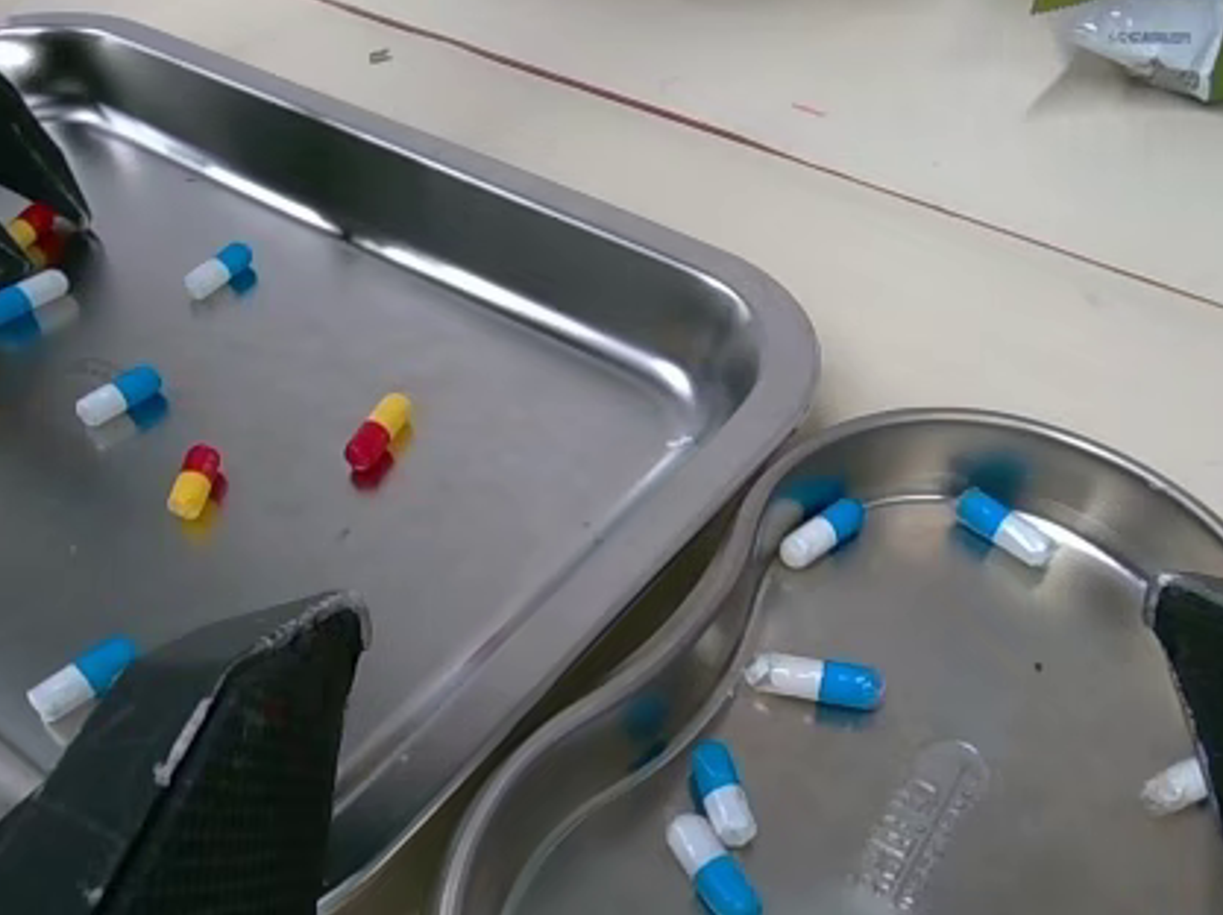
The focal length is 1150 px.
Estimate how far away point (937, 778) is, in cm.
20.1
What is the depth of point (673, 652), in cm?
19.5
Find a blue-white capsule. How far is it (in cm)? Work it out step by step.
Position in the image: (986, 517)
Edges: (959, 501), (1050, 554)
Apparent size = √((1050 - 959)² + (554 - 501)²) = 105 px
True size ≈ 2.2 cm
Depth = focal length × true size / apparent size = 1150 × 2.2 / 105 = 24.1 cm
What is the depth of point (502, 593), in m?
0.229
